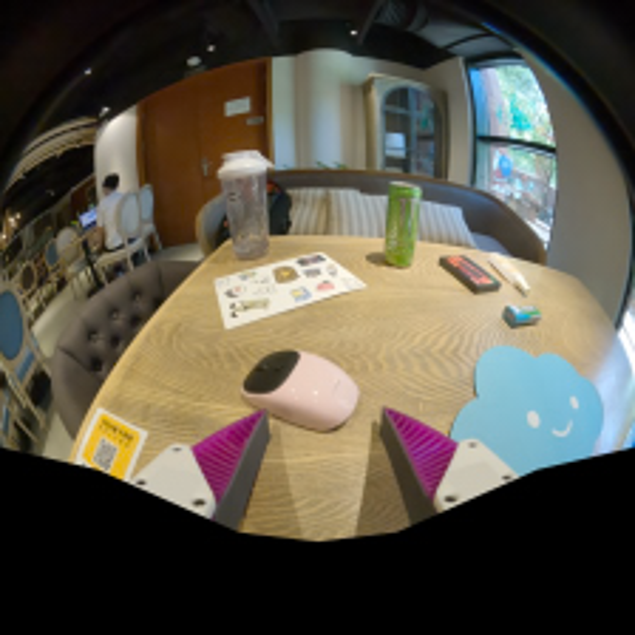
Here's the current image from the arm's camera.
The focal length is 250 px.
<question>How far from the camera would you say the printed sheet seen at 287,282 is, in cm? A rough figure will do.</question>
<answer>40</answer>
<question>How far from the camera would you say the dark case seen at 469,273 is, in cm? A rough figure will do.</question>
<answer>38</answer>
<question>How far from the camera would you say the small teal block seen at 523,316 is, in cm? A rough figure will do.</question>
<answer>28</answer>
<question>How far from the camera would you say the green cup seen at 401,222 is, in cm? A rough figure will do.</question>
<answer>38</answer>
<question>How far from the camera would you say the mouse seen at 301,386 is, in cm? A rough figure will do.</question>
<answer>19</answer>
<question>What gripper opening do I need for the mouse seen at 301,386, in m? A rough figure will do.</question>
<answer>0.06</answer>
